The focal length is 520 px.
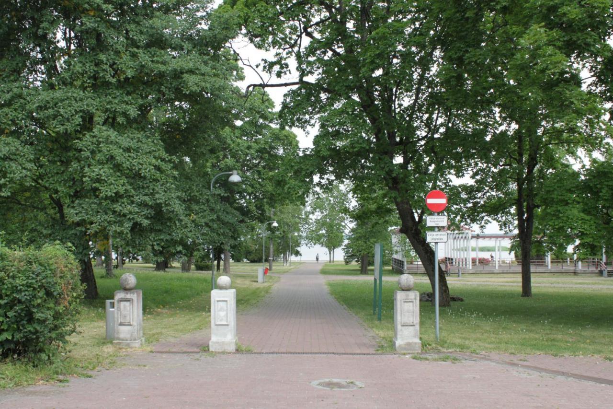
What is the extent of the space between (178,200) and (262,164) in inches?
761

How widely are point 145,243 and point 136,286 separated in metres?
9.43

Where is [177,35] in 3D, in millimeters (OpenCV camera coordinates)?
(-3981, -5234, 16156)

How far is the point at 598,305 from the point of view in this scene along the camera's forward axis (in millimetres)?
19203

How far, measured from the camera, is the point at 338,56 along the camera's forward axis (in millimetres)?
17516

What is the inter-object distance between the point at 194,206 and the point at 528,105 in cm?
1057

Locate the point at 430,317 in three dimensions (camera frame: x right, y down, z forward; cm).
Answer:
(354, 320, 1484)

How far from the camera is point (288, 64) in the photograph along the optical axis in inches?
752

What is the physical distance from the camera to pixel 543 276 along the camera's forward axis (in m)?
48.0

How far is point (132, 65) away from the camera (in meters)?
14.9

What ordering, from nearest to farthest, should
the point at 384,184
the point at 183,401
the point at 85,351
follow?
the point at 183,401 → the point at 85,351 → the point at 384,184

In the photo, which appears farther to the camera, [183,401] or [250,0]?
[250,0]

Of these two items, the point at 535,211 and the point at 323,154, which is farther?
the point at 535,211

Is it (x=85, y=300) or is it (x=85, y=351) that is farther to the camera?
(x=85, y=300)

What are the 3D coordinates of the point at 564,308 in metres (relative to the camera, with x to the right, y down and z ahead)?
(9.09, 3.66, 18.36)

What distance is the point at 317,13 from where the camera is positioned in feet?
60.3

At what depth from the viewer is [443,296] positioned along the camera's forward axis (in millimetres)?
18688

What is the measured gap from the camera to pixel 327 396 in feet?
20.3

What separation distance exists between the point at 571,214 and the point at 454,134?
4.66 metres

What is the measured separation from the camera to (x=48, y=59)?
1522cm

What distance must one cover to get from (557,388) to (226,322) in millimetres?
5215

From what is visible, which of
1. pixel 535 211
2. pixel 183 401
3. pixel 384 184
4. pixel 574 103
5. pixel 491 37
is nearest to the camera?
pixel 183 401

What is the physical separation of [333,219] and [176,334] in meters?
51.9
